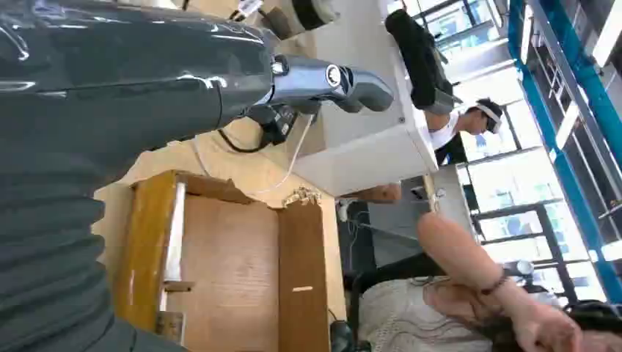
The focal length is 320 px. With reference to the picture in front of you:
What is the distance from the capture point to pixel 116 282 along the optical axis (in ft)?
0.89

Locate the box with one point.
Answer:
(235, 272)

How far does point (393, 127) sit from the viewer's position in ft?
1.63

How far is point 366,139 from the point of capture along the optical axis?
1.696 ft

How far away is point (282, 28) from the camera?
23.75 inches

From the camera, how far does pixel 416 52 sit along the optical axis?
0.50m

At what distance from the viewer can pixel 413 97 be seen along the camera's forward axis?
505mm

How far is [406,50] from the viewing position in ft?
1.70

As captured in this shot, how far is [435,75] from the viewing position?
1.629 feet
